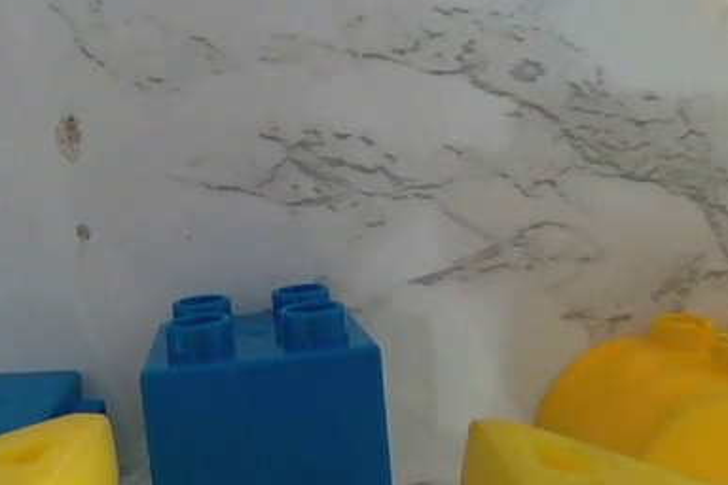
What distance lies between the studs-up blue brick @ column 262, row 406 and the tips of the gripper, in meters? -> 0.007
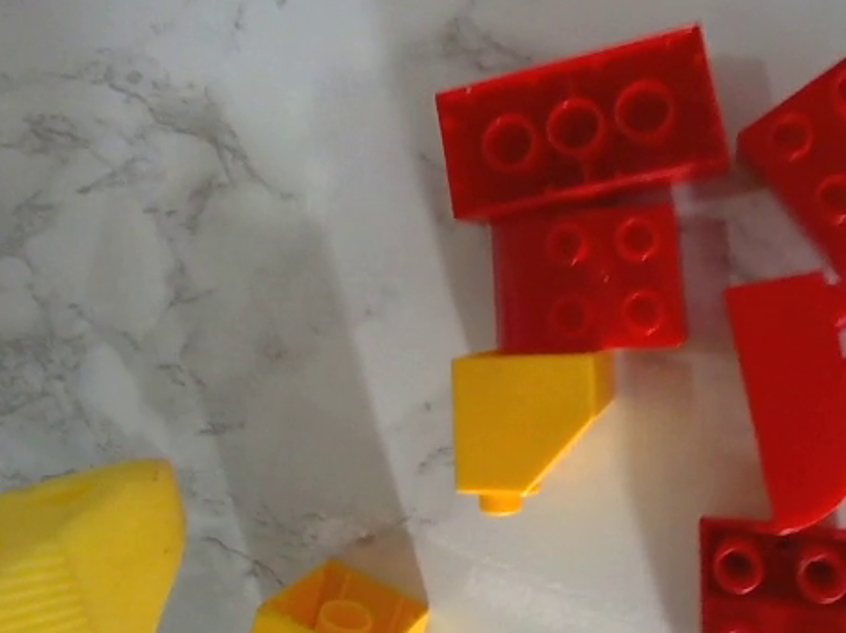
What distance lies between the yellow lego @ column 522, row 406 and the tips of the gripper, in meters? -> 0.059
